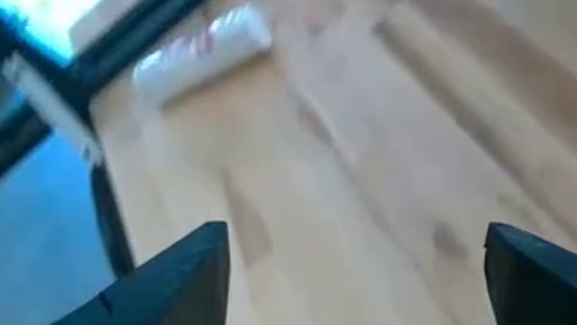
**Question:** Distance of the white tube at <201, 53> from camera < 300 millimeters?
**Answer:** no

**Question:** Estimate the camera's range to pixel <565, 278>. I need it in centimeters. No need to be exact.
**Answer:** 8

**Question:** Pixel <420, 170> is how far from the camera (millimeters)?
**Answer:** 444

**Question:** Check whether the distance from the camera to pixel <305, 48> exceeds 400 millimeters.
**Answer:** yes

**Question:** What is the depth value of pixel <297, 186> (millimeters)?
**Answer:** 499

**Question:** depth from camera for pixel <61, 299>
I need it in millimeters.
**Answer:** 1878

